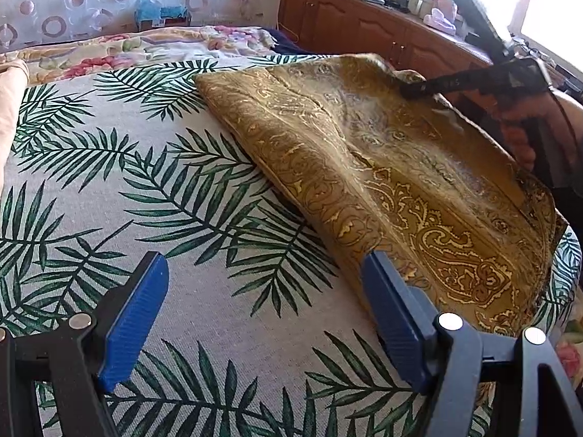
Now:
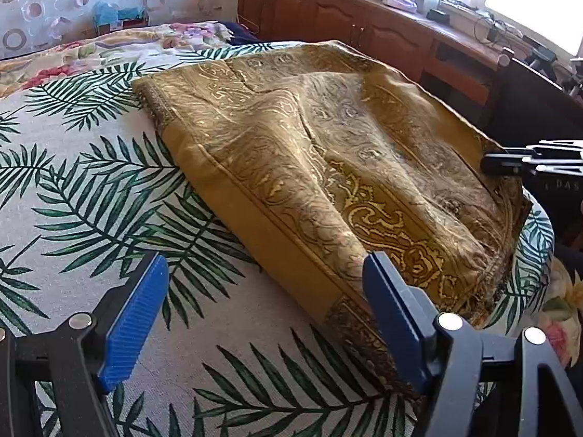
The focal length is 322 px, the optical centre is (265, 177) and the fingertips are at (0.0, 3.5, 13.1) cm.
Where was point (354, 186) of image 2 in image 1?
[423, 210]
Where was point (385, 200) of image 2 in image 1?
[453, 223]
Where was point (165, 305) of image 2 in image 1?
[274, 294]
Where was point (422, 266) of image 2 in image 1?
[495, 278]
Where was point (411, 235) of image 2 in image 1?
[480, 253]
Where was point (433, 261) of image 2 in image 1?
[504, 274]
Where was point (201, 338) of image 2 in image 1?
[310, 324]
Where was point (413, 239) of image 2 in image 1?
[482, 257]
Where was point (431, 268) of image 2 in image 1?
[503, 280]
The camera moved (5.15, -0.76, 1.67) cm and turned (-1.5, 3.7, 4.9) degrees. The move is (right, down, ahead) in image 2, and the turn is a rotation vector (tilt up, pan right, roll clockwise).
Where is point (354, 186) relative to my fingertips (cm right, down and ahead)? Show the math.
Same point in image 1: (423, 210)
Lens distortion: too large to triangulate
Estimated depth ≈ 20.9 cm
Right of the camera = (x - centre x) · depth / focal length = (354 - 265) · 20.9 / 322 = 5.8 cm
Down from the camera = (y - centre y) · depth / focal length = (186 - 177) · 20.9 / 322 = 0.6 cm
From the fingertips = (right, down, depth) - fingertips = (5.8, 0.6, 20.9) - (0.0, 3.5, 13.1) = (5.8, -2.9, 7.8) cm
Between the fingers? no
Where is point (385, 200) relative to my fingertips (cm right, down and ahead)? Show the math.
Same point in image 1: (453, 223)
Lens distortion: too large to triangulate
Estimated depth ≈ 19.9 cm
Right of the camera ≈ 7.8 cm
Down from the camera ≈ 1.5 cm
From the fingertips = (right, down, depth) - fingertips = (7.8, 1.5, 19.9) - (0.0, 3.5, 13.1) = (7.8, -2.0, 6.8) cm
Between the fingers? no
